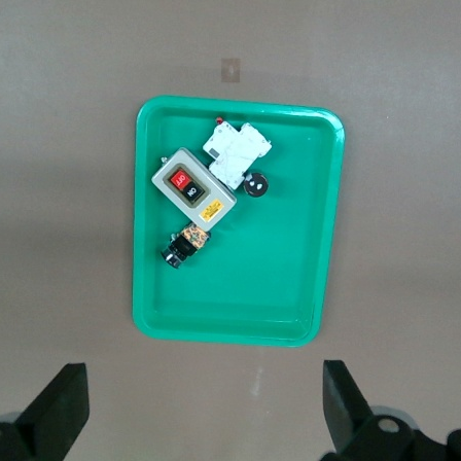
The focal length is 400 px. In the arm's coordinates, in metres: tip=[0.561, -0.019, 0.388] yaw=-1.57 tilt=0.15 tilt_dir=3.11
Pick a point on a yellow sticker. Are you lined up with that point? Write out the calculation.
Yellow sticker: pixel (212, 209)
Spot straight below the gripper: (225, 202)
Error right in the image ≈ -0.016 m
Error up in the image ≈ -0.008 m
Image right, in the arm's axes = (cos(yaw), sin(yaw)) = (cos(-1.57), sin(-1.57)) = (0.001, -1.000)
Image up, in the arm's axes = (-sin(yaw), cos(yaw)) = (1.000, 0.001)
Move = error right × image right + error up × image up = -0.016 × (0.001, -1.000) + (-0.008) × (1.000, 0.001) = (-0.008, 0.016) m
Goal = tip + move = (0.561, -0.019) + (-0.008, 0.016) = (0.553, -0.003) m
Length of the move = √((-0.008)² + 0.016²) = 0.018 m
Lined up (within 0.02 m)? 0.018 < 0.02, so yes
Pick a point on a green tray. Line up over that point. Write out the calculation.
Green tray: pixel (251, 288)
Spot straight below the gripper: (225, 202)
Error right in the image ≈ 0.034 m
Error up in the image ≈ -0.137 m
Image right, in the arm's axes = (cos(yaw), sin(yaw)) = (cos(-1.57), sin(-1.57)) = (0.001, -1.000)
Image up, in the arm's axes = (-sin(yaw), cos(yaw)) = (1.000, 0.001)
Move = error right × image right + error up × image up = 0.034 × (0.001, -1.000) + (-0.137) × (1.000, 0.001) = (-0.137, -0.034) m
Goal = tip + move = (0.561, -0.019) + (-0.137, -0.034) = (0.424, -0.053) m
Length of the move = √((-0.137)² + (-0.034)²) = 0.141 m
Lined up before moving (within 0.02 m)? 0.141 ≥ 0.02, so no
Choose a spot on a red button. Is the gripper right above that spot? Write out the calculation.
Red button: pixel (180, 178)
Spot straight below the gripper: (225, 202)
Error right in the image ≈ -0.054 m
Error up in the image ≈ 0.032 m
Image right, in the arm's axes = (cos(yaw), sin(yaw)) = (cos(-1.57), sin(-1.57)) = (0.001, -1.000)
Image up, in the arm's axes = (-sin(yaw), cos(yaw)) = (1.000, 0.001)
Move = error right × image right + error up × image up = -0.054 × (0.001, -1.000) + 0.032 × (1.000, 0.001) = (0.032, 0.054) m
Goal = tip + move = (0.561, -0.019) + (0.032, 0.054) = (0.593, 0.035) m
Length of the move = √(0.032² + 0.054²) = 0.063 m
Lined up (within 0.02 m)? 0.063 ≥ 0.02, so no
